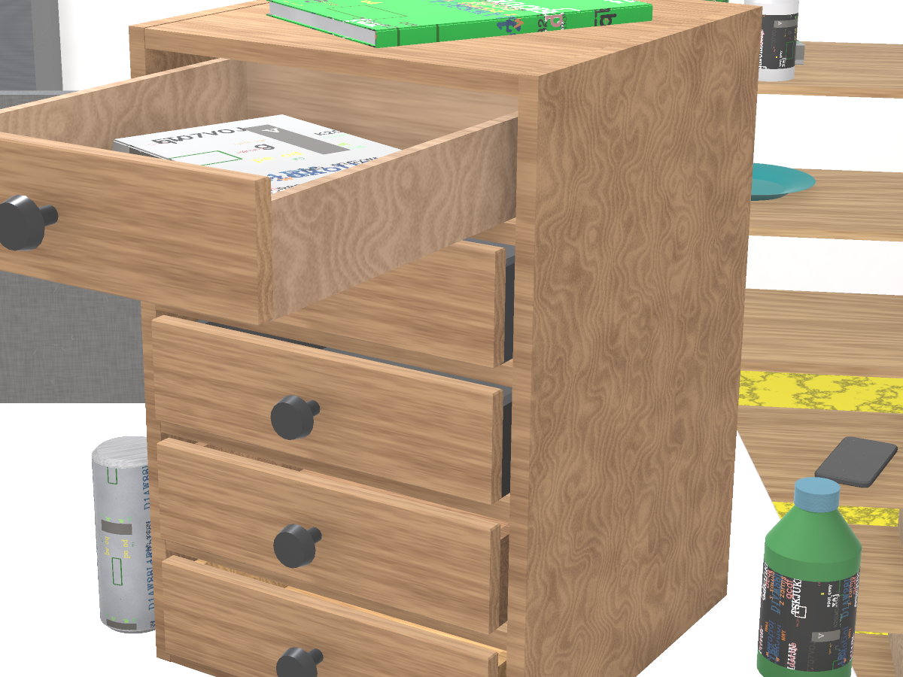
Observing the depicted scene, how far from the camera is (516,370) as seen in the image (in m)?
1.10

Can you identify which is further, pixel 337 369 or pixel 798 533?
pixel 798 533

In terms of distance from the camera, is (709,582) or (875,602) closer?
(709,582)

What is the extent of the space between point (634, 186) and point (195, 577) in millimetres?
392

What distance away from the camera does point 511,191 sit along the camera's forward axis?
3.553 feet

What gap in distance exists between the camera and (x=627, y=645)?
1288 mm

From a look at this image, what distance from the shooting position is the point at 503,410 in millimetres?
1122

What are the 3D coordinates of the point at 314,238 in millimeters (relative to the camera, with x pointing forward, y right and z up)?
(926, -66, 48)

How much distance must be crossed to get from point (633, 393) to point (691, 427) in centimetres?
10.8

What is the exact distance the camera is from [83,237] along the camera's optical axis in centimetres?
94.0

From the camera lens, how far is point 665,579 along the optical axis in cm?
132.4

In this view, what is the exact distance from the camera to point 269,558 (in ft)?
4.04

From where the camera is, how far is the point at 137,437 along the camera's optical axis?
4.461 ft

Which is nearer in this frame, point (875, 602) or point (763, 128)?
point (875, 602)

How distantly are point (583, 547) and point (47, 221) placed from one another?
1.402 ft

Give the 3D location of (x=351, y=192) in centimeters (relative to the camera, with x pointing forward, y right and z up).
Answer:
(94.6, -4.9, 7.2)

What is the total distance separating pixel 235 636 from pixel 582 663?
230 mm

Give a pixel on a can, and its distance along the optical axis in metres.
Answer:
[123, 534], 1.334 metres
